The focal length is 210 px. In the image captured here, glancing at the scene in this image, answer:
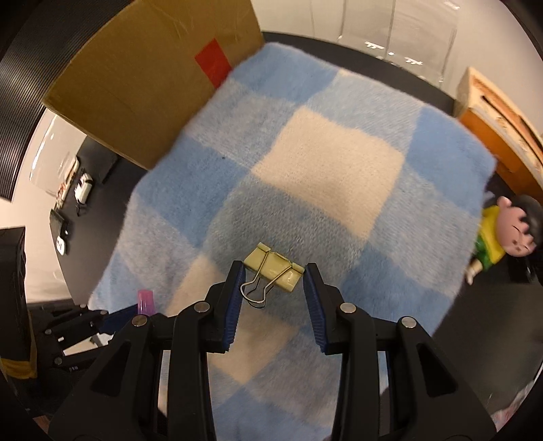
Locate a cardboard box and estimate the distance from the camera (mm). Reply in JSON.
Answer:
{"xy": [152, 84], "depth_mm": 169}

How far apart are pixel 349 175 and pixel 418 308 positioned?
0.157 metres

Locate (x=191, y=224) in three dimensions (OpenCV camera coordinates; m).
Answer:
(-0.093, 0.010, 0.228)

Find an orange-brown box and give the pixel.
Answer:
(499, 132)

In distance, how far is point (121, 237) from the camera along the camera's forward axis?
243 millimetres

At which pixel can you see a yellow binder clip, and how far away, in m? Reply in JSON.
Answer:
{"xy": [274, 269], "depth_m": 0.118}

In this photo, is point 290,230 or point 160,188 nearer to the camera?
point 290,230

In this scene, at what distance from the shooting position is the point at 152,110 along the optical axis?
18.9cm

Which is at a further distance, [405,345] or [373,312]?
[373,312]

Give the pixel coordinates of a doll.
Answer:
(505,233)

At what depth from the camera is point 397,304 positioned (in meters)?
0.163

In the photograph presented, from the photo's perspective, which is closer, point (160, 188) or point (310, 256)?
point (310, 256)

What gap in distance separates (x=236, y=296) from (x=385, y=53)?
1.467 ft

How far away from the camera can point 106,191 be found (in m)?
0.322

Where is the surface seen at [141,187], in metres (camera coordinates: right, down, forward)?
(-0.171, -0.035, 0.232)

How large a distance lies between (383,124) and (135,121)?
28.5 centimetres

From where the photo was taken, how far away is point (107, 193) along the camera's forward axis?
319 mm

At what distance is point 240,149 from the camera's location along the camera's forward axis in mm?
230

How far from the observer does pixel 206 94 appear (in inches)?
9.53

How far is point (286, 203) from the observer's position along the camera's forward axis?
21.1cm

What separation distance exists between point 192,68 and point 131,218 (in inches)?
8.37
